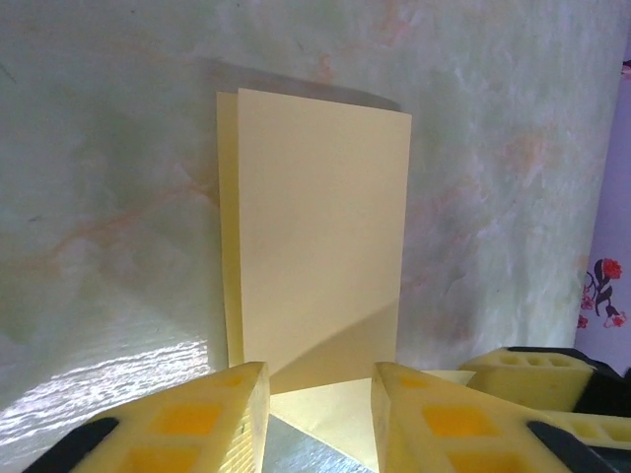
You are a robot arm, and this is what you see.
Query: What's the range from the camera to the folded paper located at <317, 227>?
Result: It's 14.8 cm away.
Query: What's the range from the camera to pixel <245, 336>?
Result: It's 13.3 cm away.
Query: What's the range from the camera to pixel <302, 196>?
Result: It's 14.2 cm away.
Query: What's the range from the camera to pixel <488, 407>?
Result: It's 6.9 cm away.
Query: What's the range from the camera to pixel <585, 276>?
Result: It's 54.9 cm away.
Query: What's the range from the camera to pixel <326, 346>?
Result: It's 16.0 cm away.
